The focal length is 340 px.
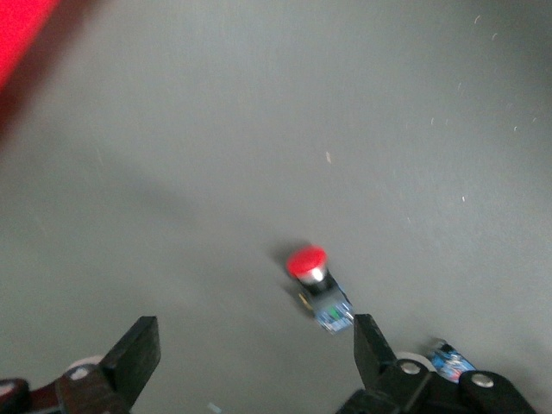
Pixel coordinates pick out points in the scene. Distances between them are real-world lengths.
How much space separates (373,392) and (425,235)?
0.917ft

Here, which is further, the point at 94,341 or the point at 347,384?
the point at 347,384

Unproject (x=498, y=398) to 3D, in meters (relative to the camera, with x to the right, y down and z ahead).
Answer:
(0.059, 0.050, 0.089)

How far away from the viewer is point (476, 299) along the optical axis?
35.5 cm

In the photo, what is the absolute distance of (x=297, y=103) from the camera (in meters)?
0.303

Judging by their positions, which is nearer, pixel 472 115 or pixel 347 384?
pixel 472 115

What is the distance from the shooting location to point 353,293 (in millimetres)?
344

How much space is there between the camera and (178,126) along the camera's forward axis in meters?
0.300

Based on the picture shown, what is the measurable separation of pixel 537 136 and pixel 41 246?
489 mm

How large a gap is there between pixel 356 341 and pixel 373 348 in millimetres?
28

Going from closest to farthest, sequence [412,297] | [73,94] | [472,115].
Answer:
1. [73,94]
2. [472,115]
3. [412,297]

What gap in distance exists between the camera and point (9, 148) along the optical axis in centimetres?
29.3

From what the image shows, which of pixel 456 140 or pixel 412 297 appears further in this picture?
pixel 412 297

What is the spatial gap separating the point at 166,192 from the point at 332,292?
0.592ft

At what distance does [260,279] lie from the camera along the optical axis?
334mm

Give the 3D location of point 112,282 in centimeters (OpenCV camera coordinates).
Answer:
(-16.2, 7.0, 32.4)

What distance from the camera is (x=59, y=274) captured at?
318mm

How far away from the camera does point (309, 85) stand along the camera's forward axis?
301 mm

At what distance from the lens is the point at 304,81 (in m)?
0.300

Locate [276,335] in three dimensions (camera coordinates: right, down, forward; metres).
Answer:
(-0.002, 0.129, 0.347)

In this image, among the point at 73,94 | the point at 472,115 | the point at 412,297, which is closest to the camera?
the point at 73,94

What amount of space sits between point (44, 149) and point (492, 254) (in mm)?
446

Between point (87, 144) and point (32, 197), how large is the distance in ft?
0.235

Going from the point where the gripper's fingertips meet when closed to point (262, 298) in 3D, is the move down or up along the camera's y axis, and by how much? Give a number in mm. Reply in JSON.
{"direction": "down", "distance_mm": 27}

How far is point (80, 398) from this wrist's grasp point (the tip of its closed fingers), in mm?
86

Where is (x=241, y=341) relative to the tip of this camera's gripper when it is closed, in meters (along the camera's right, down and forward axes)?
(-0.029, 0.074, 0.182)

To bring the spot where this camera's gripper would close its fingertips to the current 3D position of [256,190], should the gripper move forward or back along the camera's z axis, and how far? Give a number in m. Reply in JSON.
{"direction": "forward", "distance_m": 0.152}
